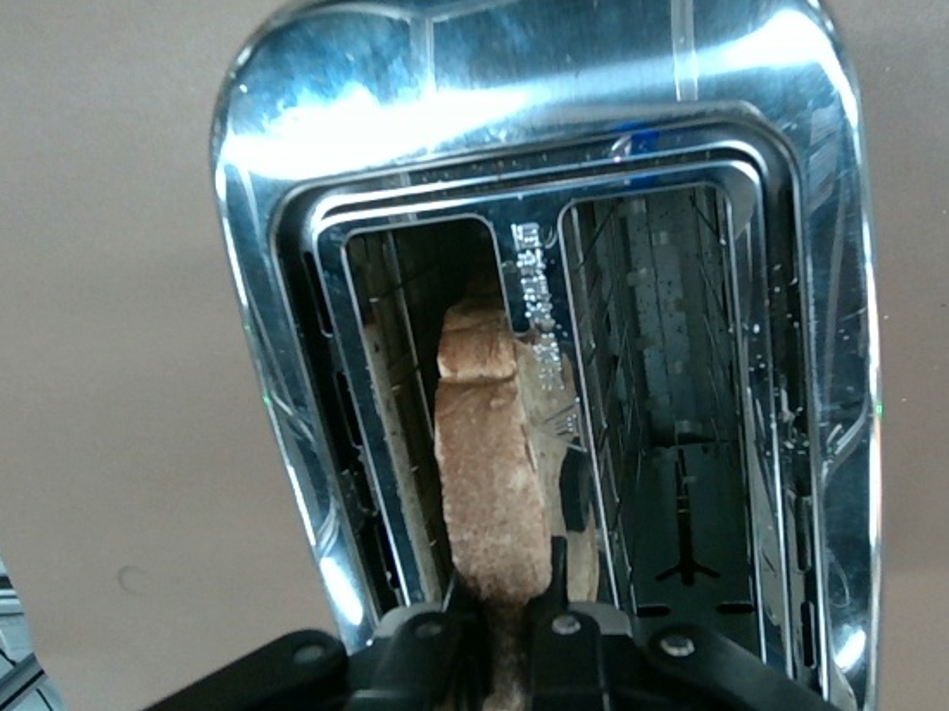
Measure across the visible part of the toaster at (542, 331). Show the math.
Real size ~ 14.5 cm
Opposite edges: (253, 349), (874, 312)
Size in pixels = sqrt((874 - 253)**2 + (349 - 312)**2) = 622 px
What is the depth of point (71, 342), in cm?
38.2
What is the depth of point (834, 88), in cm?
13.2
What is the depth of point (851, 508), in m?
0.159
